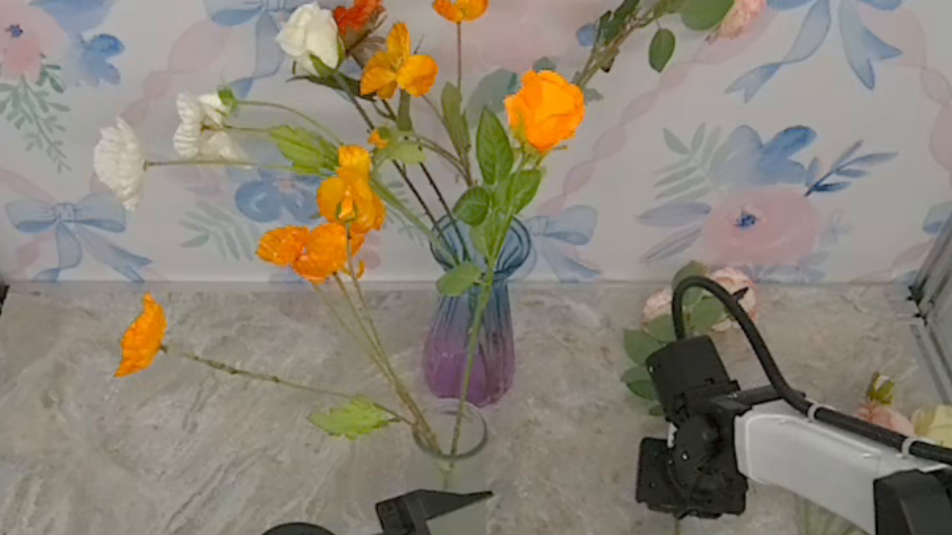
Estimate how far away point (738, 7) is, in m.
0.918
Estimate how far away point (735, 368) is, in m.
1.163
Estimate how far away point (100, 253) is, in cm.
122.7
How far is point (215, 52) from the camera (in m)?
1.017
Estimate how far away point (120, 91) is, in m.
1.052
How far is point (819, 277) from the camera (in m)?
1.262
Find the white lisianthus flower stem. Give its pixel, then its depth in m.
(211, 125), 0.814 m
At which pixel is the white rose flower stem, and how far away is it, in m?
(307, 33), 0.838 m
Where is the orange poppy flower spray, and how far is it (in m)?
(393, 73), 0.875 m
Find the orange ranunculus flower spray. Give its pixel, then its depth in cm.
(320, 252), 71.7 cm
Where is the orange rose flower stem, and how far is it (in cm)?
(547, 108), 78.0 cm
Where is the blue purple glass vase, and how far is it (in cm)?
(470, 344), 106.6 cm
